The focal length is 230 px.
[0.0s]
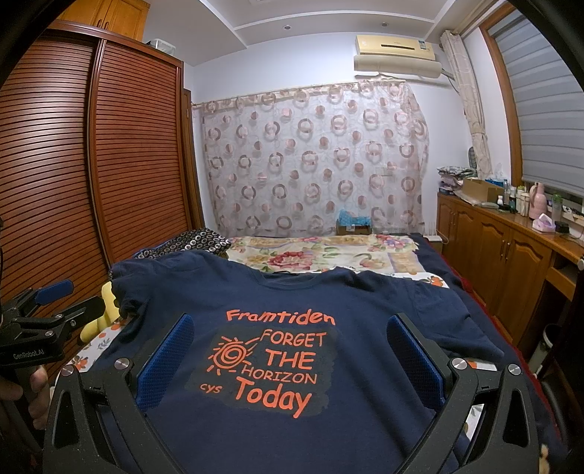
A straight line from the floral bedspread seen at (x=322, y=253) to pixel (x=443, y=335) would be 1.07 metres long.
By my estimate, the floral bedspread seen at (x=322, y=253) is 1.34 metres from the camera.
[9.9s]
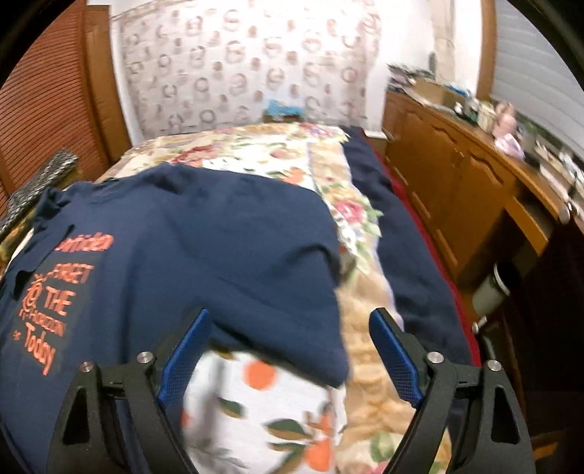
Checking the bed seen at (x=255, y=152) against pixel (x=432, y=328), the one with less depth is pixel (x=432, y=328).
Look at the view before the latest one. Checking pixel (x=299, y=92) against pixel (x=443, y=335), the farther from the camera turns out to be pixel (x=299, y=92).
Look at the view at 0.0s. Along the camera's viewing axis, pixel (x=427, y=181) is 1.93 metres out.
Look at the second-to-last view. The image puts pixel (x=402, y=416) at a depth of 0.17 metres.
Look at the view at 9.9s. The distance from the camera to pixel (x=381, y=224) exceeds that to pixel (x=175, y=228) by 0.44 metres.
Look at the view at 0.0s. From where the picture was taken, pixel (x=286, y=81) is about 1.89 metres away.
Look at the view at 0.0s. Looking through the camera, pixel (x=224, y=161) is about 2.17 metres away.
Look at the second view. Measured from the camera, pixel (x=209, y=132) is 1.21 metres away.
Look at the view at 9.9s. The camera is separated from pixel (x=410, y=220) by 0.66 metres.
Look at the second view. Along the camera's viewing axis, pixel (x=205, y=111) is 1.66 metres out.
